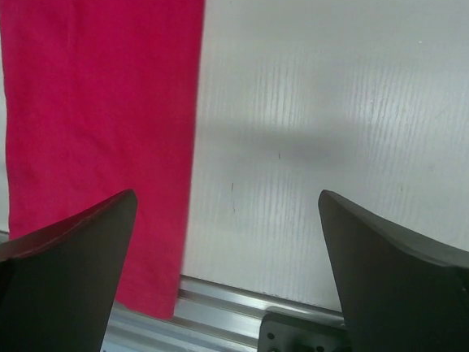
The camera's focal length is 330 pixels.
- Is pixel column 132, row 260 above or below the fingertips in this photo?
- below
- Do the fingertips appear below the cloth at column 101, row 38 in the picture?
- yes
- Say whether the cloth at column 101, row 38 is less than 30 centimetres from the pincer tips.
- yes
